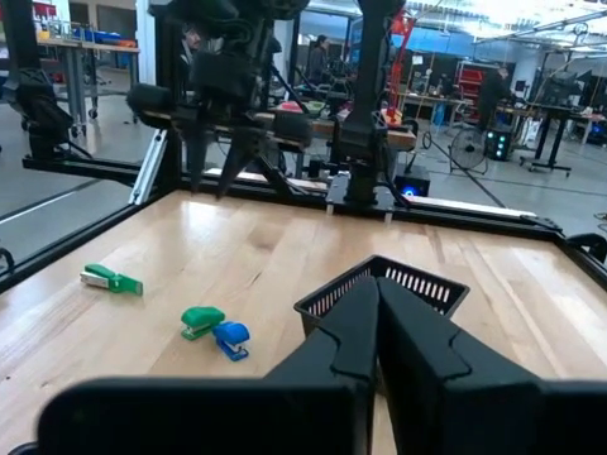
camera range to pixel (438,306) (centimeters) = 41
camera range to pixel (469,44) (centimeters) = 425
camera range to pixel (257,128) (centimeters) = 43
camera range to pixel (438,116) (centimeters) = 449
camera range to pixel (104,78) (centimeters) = 456
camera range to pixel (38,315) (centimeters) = 40
